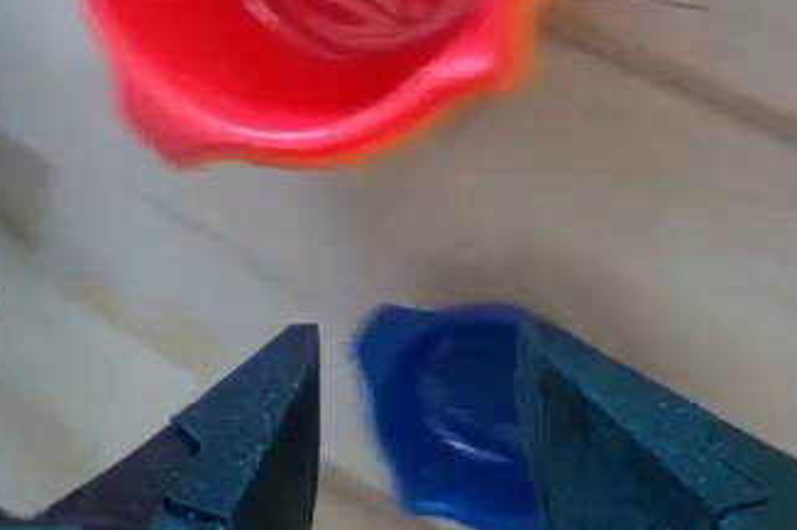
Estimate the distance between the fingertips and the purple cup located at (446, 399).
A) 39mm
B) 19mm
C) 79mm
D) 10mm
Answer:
C) 79mm
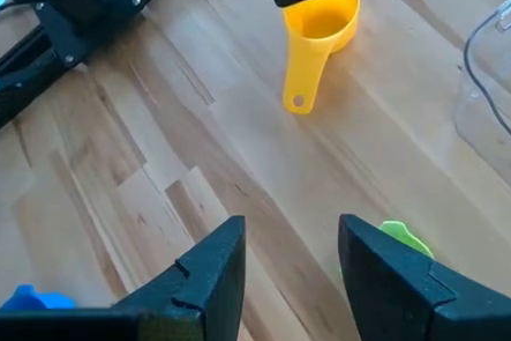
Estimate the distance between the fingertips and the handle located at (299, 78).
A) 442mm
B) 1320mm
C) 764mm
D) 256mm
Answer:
D) 256mm
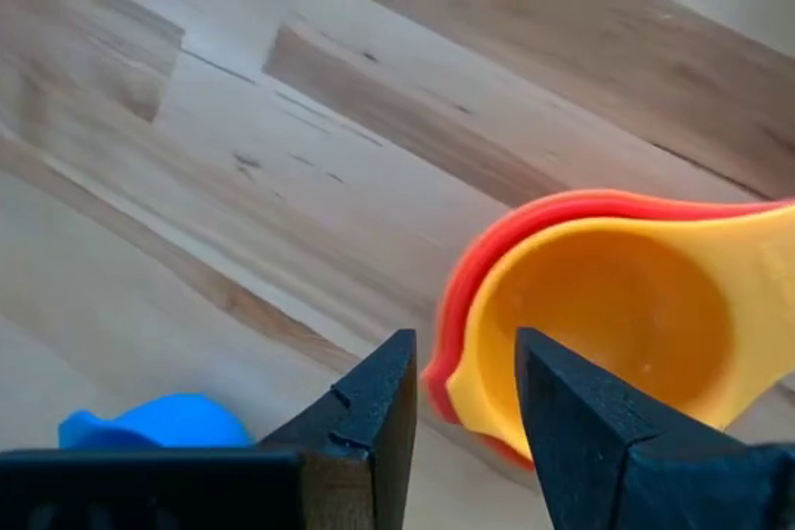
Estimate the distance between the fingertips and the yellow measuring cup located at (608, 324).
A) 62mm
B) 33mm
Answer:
A) 62mm
